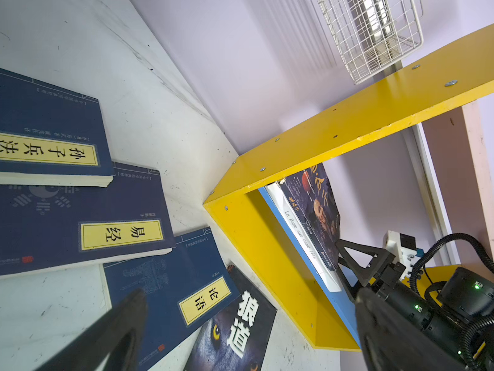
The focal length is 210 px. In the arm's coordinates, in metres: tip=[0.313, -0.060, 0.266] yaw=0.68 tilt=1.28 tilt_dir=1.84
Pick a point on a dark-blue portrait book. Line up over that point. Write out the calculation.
Dark-blue portrait book: at (39, 228)
Spot straight below the gripper: (60, 326)
Error right in the picture ≈ -0.056 m
Error up in the picture ≈ 0.077 m
Picture right, in the arm's axes = (cos(yaw), sin(yaw)) = (cos(0.68), sin(0.68)) = (0.778, 0.629)
Picture up, in the arm's axes = (-sin(yaw), cos(yaw)) = (-0.629, 0.778)
Move = error right × picture right + error up × picture up = -0.056 × (0.778, 0.629) + 0.077 × (-0.629, 0.778) = (-0.092, 0.025) m
Goal = tip + move = (0.313, -0.060) + (-0.092, 0.025) = (0.221, -0.035) m
Length of the move = √((-0.092)² + 0.025²) = 0.095 m
Lined up already (within 0.02 m)? 0.095 ≥ 0.02, so no
